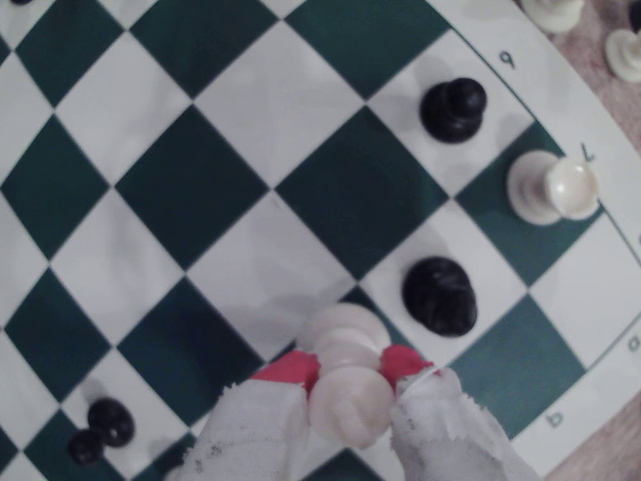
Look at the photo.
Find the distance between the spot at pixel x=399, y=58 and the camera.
0.154 m
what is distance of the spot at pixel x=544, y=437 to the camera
0.158 m
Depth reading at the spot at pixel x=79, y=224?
0.164 m
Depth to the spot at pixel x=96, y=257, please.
0.164 m
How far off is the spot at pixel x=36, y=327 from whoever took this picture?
0.168 m
